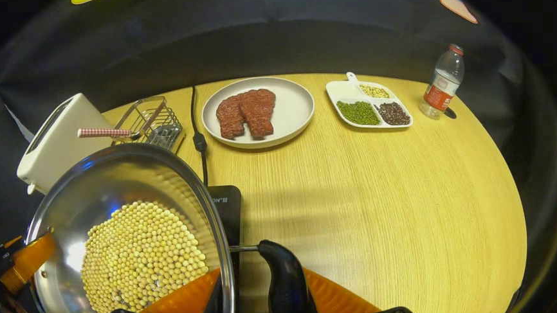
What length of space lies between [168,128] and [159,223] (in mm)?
229

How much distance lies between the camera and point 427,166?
29.5 cm

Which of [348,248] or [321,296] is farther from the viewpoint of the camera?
[348,248]

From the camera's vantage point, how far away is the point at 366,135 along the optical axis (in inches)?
13.55

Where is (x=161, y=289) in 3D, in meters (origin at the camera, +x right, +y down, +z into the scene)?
(-0.103, 0.132, 0.125)

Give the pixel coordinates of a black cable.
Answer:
(196, 137)

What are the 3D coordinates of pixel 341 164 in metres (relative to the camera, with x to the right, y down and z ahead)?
(0.097, 0.011, 0.309)

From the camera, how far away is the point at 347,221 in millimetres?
247

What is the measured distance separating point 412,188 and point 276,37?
0.43 m

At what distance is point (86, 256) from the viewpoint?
13.3 cm

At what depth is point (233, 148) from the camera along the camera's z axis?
34.1 centimetres

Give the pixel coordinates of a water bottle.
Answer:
(440, 81)

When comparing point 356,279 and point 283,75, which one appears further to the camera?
point 283,75

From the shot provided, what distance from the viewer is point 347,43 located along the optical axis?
0.40 meters

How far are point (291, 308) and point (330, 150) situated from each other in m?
0.28

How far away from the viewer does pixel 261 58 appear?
0.44 meters

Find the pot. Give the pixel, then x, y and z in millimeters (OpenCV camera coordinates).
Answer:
(132, 240), at (-148, 93, 154)

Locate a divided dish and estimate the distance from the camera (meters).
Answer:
(374, 108), 0.369 meters

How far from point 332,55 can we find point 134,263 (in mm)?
567

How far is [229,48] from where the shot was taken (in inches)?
15.96

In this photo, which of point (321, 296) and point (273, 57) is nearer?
point (321, 296)
